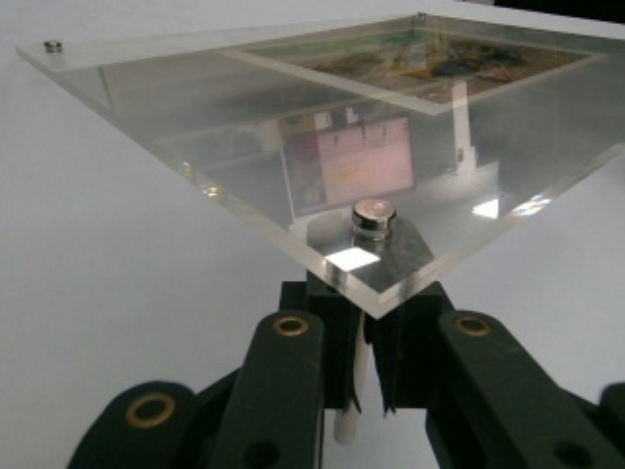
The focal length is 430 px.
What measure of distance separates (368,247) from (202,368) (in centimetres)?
8.0

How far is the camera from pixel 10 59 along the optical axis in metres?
0.226

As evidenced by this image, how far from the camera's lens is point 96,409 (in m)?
0.120

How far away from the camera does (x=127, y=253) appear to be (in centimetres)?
15.8

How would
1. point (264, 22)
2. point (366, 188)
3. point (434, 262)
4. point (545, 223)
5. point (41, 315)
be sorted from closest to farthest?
point (434, 262) < point (366, 188) < point (41, 315) < point (545, 223) < point (264, 22)

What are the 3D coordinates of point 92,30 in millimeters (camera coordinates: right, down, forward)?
(-138, -128, 264)

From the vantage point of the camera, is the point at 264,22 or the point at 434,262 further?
the point at 264,22

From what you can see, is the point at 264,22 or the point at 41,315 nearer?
the point at 41,315

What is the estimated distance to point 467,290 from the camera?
0.181m

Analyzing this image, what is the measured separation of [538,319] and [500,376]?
0.138 meters

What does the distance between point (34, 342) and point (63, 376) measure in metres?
0.015

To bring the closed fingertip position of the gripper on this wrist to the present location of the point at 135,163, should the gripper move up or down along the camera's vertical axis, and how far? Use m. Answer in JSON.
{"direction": "up", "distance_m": 0.040}

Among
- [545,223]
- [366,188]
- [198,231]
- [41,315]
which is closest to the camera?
[366,188]

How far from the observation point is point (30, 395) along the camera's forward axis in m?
0.118

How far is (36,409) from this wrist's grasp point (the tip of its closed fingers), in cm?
9.5

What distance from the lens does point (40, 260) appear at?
14.8cm

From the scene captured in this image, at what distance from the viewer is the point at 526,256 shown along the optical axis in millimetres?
205

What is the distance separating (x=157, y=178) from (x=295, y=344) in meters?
0.142

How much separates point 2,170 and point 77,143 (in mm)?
32

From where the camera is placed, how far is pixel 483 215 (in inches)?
3.54

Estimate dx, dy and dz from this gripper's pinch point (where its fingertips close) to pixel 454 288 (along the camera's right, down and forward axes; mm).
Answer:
(51, 15, 67)

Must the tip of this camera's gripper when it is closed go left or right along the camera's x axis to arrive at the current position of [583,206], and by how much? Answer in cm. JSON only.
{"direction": "right", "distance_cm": 14.9}

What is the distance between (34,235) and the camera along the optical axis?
0.507ft

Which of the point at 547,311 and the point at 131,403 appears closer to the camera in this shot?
the point at 131,403

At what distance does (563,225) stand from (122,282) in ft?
0.722

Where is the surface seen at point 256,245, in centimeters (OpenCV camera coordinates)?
(-2.3, 0.4, 17.4)

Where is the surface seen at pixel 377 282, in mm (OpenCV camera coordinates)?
(11, 8, 73)
